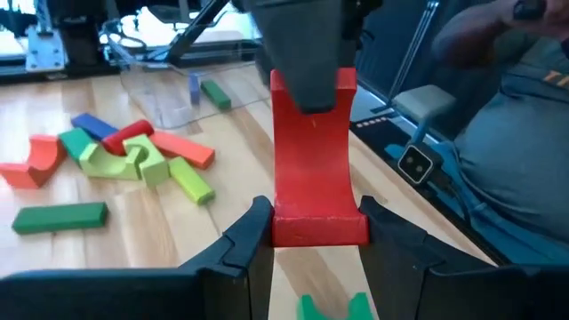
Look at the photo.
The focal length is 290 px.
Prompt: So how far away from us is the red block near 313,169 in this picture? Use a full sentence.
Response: Judging by eye, the red block near 313,169 is 105 mm from the camera.

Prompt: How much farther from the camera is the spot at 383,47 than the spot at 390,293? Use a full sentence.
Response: The spot at 383,47 sits deeper in the scene than the spot at 390,293, by 2116 mm.

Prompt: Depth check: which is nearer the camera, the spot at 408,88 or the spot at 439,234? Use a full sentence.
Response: Of the spot at 408,88 and the spot at 439,234, the camera is closer to the spot at 439,234.

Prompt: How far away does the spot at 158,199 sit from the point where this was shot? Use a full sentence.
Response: The range from the camera to the spot at 158,199 is 335 mm.

